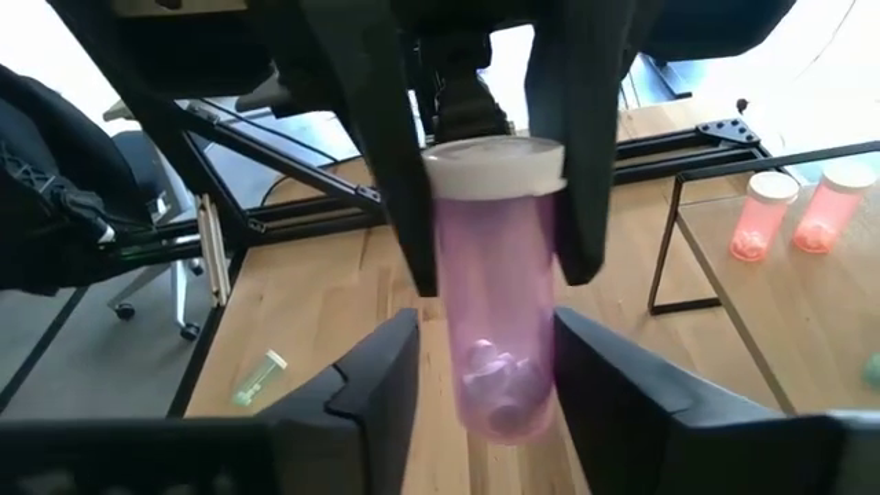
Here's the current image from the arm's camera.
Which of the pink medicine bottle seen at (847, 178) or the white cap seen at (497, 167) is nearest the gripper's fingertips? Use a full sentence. In the comparison of the pink medicine bottle seen at (847, 178) and the white cap seen at (497, 167), the gripper's nearest is the white cap.
